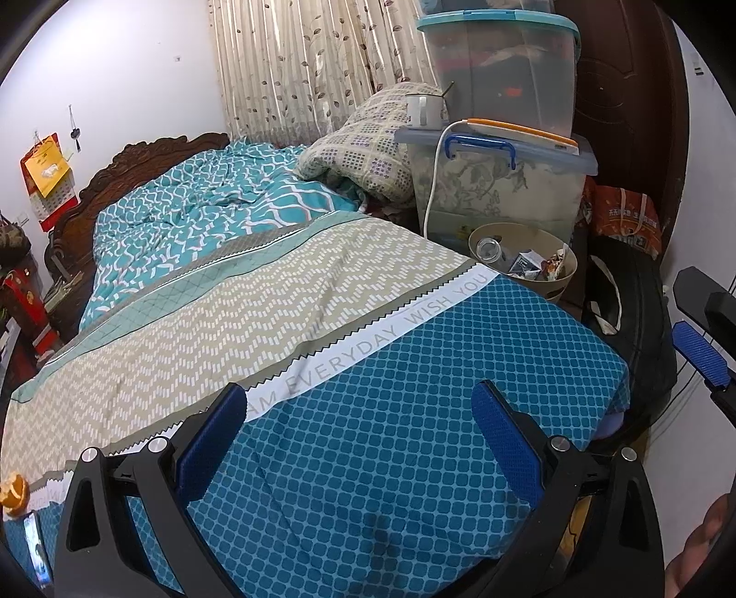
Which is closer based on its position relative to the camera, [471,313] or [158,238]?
[471,313]

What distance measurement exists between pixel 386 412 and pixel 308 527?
0.419 ft

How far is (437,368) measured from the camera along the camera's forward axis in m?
0.278

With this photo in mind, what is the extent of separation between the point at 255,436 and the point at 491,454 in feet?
0.710

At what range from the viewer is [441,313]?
0.340 metres

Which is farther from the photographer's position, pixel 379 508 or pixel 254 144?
pixel 254 144

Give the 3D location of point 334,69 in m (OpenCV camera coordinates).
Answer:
(-0.143, -1.287, 1.111)

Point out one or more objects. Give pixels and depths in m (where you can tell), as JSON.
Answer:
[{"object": "folded quilt", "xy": [363, 156], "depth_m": 0.664}, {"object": "white mug", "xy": [425, 110], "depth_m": 0.483}, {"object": "beige waste bin", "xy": [546, 287], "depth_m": 0.379}, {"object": "orange bag", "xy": [621, 216]}, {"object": "plastic bottle", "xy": [488, 249], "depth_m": 0.425}, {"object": "orange peel", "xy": [14, 492]}]

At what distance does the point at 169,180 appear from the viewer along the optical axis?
1.508 metres

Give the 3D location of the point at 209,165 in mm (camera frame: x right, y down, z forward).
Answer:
(-1104, -1042, 1647)

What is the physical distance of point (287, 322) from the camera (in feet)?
1.228

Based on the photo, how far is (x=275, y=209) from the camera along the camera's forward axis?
0.738m

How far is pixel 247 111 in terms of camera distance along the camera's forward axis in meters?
1.698

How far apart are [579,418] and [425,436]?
0.517 ft

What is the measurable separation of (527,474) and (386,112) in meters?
0.925

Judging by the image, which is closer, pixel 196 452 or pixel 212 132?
pixel 196 452

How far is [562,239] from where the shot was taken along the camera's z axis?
0.487 metres

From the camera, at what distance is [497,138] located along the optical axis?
0.421 meters
